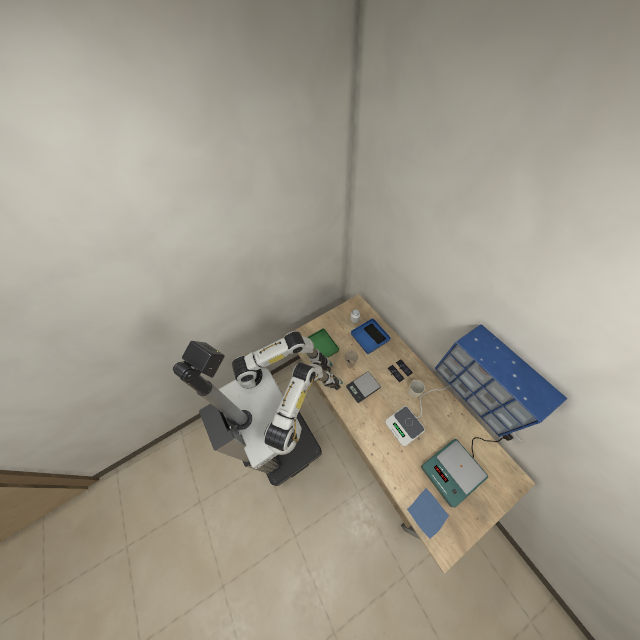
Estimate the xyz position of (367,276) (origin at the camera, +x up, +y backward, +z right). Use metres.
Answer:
(0.302, -1.898, 0.330)

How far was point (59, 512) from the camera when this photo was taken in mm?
2195

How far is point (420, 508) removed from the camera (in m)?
1.372

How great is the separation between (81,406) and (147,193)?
1.391m

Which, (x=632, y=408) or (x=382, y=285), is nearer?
(x=632, y=408)

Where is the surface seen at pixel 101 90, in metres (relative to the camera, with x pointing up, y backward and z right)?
(0.664, -0.791, -0.632)

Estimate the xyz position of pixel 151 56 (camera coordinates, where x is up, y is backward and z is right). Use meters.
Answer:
(0.768, -0.798, -0.491)

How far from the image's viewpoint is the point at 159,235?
3.848ft

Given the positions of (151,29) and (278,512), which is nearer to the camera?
(151,29)

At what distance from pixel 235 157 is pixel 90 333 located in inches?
42.38

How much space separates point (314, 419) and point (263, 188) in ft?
6.425

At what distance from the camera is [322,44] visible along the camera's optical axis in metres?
1.006

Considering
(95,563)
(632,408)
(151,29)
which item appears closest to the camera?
(151,29)

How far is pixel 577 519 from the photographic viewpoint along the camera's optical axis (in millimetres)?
1294

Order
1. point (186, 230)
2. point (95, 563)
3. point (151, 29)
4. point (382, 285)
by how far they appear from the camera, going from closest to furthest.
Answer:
point (151, 29)
point (186, 230)
point (382, 285)
point (95, 563)

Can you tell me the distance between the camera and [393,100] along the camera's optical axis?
1.052 m

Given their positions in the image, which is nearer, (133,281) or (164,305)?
(133,281)

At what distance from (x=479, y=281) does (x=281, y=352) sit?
89.8 cm

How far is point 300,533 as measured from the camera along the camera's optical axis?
2.055 metres

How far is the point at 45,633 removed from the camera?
1830mm

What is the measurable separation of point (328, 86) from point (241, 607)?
3.051 metres

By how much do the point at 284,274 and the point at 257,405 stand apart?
85.2cm

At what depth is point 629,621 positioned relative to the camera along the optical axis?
1.326 meters
